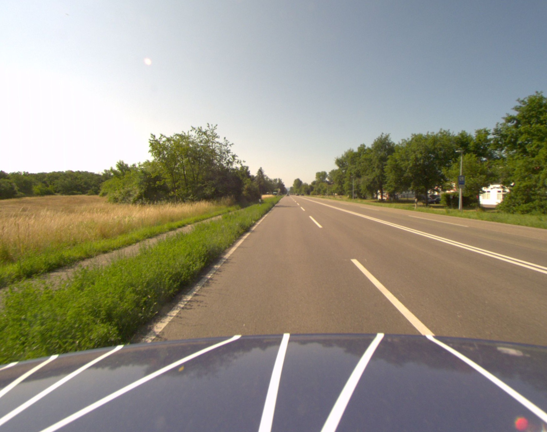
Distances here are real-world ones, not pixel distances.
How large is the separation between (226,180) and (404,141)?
26537 mm

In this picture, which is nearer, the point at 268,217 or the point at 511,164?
the point at 268,217

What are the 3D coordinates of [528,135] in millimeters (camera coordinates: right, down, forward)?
(22521, -7084, 22933)

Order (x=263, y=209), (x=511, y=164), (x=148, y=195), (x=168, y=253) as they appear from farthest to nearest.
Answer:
(x=148, y=195) → (x=511, y=164) → (x=263, y=209) → (x=168, y=253)

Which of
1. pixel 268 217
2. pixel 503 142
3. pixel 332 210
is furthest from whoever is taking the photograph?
pixel 503 142

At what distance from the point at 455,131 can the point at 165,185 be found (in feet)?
138

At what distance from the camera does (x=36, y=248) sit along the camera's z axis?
7.84m

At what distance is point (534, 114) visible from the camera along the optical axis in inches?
1043

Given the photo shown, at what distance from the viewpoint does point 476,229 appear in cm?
1192

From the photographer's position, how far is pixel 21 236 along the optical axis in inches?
308

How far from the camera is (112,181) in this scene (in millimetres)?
78339

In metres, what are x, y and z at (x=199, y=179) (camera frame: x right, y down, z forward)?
(-10.00, -5.02, 37.71)

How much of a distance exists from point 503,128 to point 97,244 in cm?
4002

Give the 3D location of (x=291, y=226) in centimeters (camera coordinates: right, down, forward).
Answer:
(91, 47, 1376)

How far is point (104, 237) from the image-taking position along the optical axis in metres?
10.5

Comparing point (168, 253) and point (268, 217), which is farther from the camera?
point (268, 217)

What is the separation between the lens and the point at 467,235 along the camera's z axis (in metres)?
10.1

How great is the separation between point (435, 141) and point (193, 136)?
33134 millimetres

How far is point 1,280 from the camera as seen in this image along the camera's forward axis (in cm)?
574

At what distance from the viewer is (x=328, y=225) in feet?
45.3

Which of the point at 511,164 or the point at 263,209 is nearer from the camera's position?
the point at 263,209

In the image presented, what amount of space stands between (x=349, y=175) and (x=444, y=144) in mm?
38333

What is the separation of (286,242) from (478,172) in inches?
1064
